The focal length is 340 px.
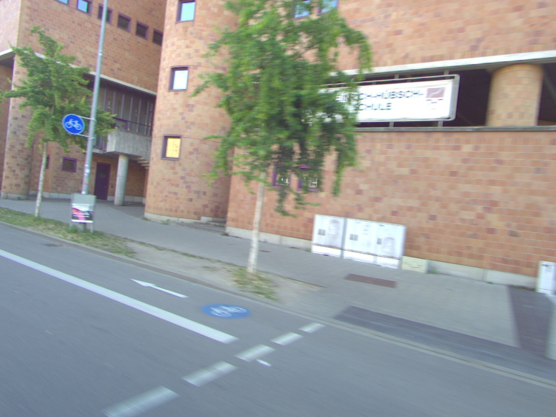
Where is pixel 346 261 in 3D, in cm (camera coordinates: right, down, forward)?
(233, 172, 1147)

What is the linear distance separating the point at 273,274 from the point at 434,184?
6.21 metres

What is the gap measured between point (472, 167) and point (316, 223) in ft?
17.5

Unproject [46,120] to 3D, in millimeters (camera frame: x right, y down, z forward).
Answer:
(-7561, -2774, 11662)

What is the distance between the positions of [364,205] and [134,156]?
1746 centimetres

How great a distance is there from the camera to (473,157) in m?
10.4

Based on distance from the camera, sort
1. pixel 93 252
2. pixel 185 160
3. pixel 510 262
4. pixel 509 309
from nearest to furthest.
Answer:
1. pixel 509 309
2. pixel 93 252
3. pixel 510 262
4. pixel 185 160

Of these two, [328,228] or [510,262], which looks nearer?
[510,262]

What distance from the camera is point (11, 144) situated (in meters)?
21.2

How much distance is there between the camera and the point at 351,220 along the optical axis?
11834 mm

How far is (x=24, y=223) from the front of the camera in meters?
12.4

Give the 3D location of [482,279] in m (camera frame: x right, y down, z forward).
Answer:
(6.17, 2.06, 10.04)

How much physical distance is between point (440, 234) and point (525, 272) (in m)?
2.46

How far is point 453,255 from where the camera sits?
10.5m

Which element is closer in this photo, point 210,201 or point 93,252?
point 93,252

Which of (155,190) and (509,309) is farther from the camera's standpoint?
(155,190)

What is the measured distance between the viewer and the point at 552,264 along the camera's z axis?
29.4ft

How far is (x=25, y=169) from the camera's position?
70.8ft

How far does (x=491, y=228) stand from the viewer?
10004 millimetres

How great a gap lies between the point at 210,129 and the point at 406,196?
10.2 metres

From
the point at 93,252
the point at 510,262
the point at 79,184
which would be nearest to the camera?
the point at 93,252

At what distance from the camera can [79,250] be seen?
9.18 meters

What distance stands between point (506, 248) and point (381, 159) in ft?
15.3
